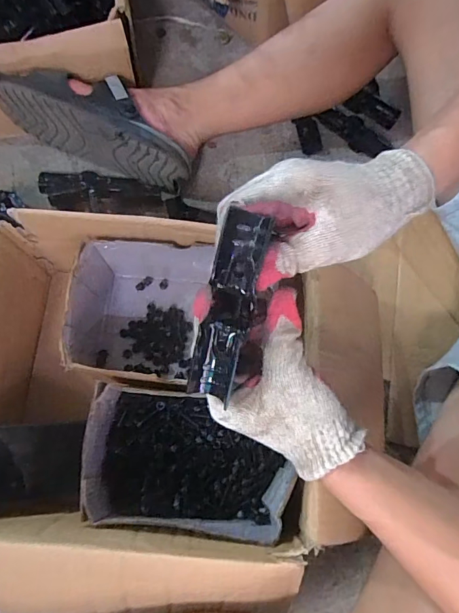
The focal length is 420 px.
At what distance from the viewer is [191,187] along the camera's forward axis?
598mm

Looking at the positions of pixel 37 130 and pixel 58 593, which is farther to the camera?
pixel 37 130

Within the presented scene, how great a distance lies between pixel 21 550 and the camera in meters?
0.336

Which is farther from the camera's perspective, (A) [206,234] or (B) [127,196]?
(B) [127,196]

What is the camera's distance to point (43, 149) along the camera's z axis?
60.2cm

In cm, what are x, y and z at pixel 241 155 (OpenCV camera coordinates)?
(1.8, -22.3, 62.6)

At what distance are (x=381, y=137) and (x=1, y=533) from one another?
0.665 meters

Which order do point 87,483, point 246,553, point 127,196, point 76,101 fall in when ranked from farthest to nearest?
point 127,196 > point 76,101 > point 87,483 > point 246,553

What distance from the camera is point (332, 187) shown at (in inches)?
10.70

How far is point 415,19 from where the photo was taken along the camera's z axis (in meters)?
0.506

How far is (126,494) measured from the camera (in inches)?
16.56

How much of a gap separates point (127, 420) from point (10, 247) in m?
0.215

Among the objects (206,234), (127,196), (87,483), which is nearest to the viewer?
(87,483)

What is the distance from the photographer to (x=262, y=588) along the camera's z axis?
1.172ft

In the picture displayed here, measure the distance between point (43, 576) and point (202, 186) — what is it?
48.2cm

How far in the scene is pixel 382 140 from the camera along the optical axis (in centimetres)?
63.1

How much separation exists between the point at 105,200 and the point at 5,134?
185 millimetres

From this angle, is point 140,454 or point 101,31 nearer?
point 140,454

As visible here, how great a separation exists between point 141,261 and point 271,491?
0.963ft

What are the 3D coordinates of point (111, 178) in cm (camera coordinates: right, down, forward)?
(-16.3, -17.8, 58.7)

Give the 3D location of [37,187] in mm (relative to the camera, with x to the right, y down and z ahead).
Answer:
(-270, -167, 593)

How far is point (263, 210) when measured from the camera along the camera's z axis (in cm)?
27.6

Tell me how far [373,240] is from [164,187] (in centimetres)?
36.1
